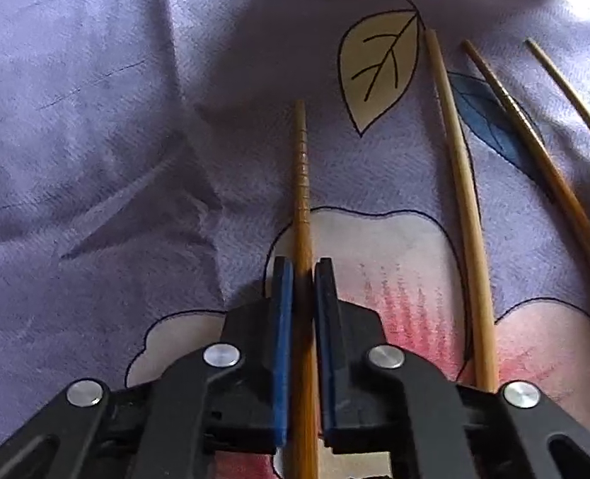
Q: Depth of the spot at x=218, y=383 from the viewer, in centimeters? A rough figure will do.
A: 8
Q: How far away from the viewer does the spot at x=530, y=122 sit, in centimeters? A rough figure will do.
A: 15
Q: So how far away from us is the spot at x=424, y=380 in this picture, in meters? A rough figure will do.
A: 0.08
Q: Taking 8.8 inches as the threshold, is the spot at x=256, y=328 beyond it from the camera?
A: No
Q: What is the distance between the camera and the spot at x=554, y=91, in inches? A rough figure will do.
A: 6
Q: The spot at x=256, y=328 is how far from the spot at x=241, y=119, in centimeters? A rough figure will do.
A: 8
